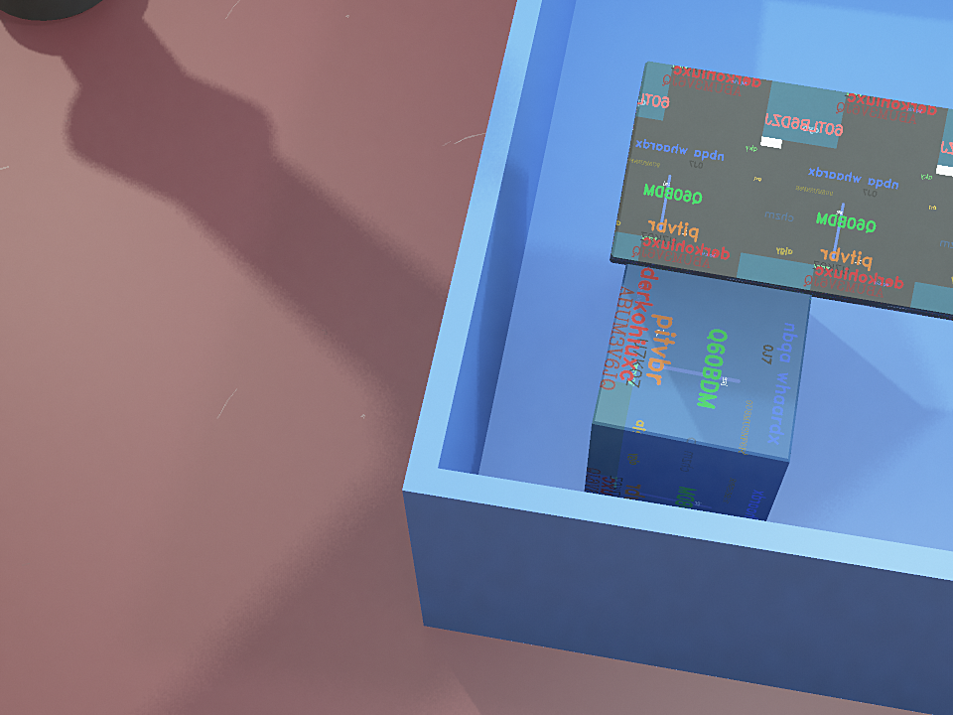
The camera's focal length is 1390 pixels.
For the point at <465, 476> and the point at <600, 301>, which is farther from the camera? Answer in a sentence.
Between the point at <465, 476> and the point at <600, 301>, the greater distance from the camera belongs to the point at <600, 301>.
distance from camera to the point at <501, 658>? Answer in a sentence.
The point at <501, 658> appears at a camera distance of 20.1 inches.
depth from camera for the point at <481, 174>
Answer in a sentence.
From the viewpoint of this photo, the point at <481, 174> is 18.6 inches away.
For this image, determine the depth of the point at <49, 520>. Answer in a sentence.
Along the camera's viewing axis, the point at <49, 520> is 21.4 inches out.
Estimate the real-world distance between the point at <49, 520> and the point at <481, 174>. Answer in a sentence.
The Euclidean distance from the point at <49, 520> to the point at <481, 174> measures 8.7 inches.
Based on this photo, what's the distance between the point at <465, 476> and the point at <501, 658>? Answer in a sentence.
The distance separating the point at <465, 476> and the point at <501, 658> is roughly 4.8 inches.
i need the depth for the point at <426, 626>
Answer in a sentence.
The point at <426, 626> lies at roughly 20.4 inches from the camera.
